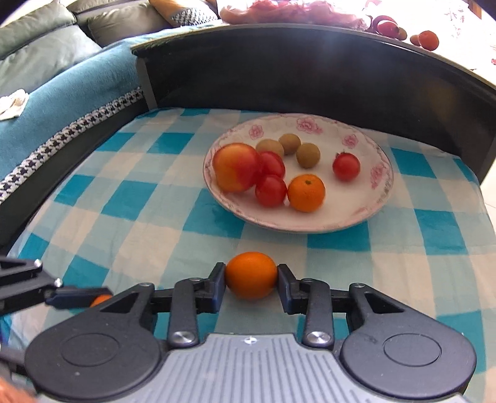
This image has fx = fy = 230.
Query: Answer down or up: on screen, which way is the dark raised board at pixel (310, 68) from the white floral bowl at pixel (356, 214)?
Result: Up.
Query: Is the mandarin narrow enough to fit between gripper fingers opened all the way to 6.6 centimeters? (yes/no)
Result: Yes.
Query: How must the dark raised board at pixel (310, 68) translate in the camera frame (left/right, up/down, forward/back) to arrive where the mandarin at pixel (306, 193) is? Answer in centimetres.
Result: Left 3.5 centimeters, then down 17.7 centimeters, then back 7.4 centimeters.
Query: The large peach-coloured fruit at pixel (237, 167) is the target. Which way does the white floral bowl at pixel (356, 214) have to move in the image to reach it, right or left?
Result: Left.
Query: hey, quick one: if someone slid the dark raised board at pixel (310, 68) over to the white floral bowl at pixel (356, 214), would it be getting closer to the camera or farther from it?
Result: Closer.
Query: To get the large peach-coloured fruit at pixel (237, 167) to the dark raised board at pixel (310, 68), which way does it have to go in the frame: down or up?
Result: Up.
